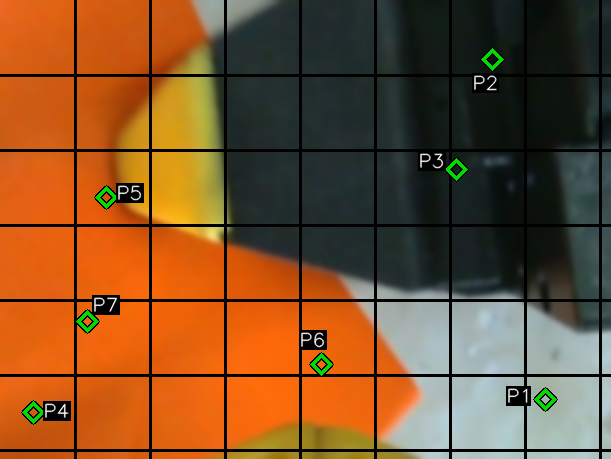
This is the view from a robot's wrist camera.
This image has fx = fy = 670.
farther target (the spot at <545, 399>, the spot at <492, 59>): The spot at <545, 399>.
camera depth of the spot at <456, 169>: 0.114 m.
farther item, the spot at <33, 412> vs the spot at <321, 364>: The spot at <321, 364>.
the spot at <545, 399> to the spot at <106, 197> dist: 0.172 m.
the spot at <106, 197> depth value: 0.143 m.
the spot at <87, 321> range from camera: 0.138 m.
